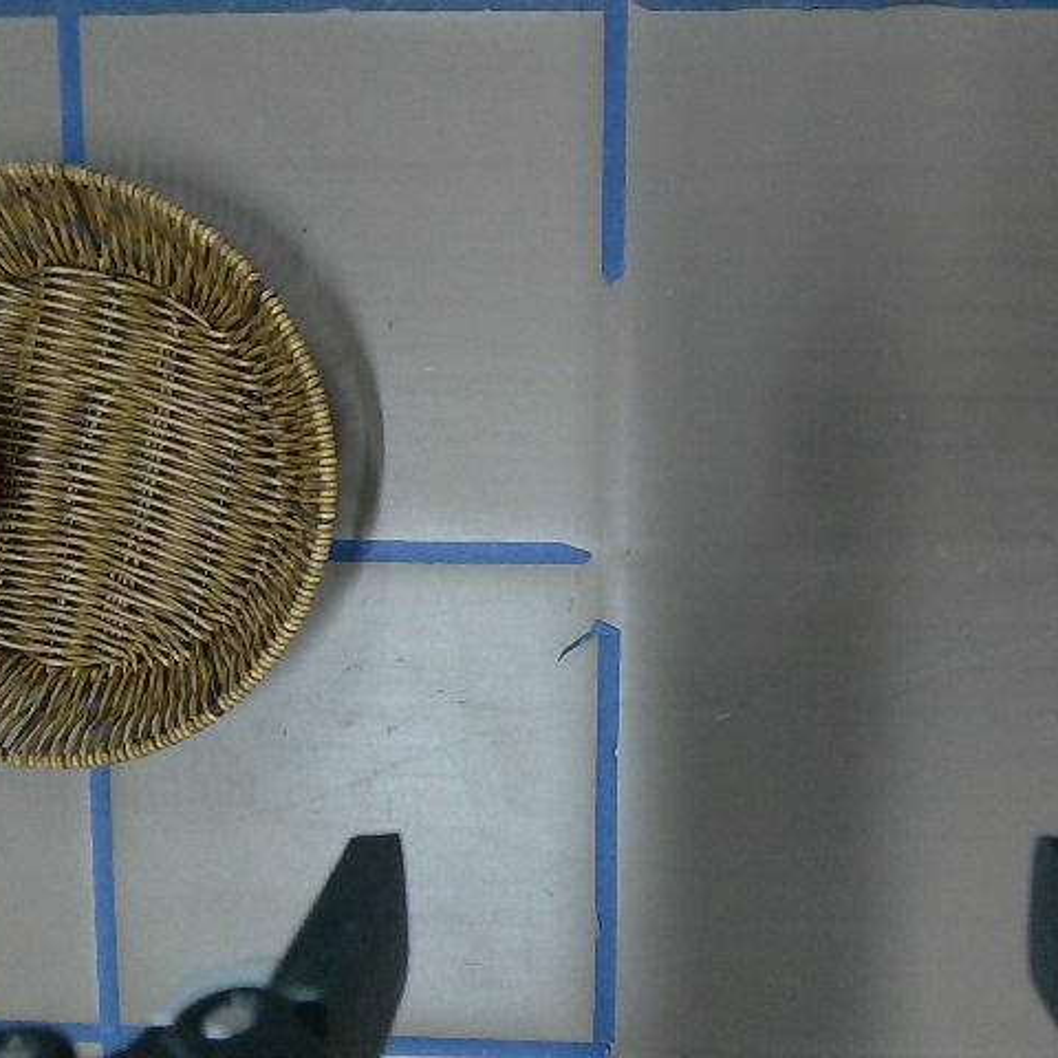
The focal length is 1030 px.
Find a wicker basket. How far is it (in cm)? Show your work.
Location: (137, 578)
Edge pixels: (117, 181), (117, 759)
Size in the image = 759 - 181 = 578 px
Actual size ≈ 24.1 cm
Depth = focal length * actual size / size in the image = 1030 * 24.1 / 578 = 42.9 cm
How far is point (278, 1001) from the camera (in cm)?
11.6
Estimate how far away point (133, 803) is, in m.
0.48
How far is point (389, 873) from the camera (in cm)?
14.5
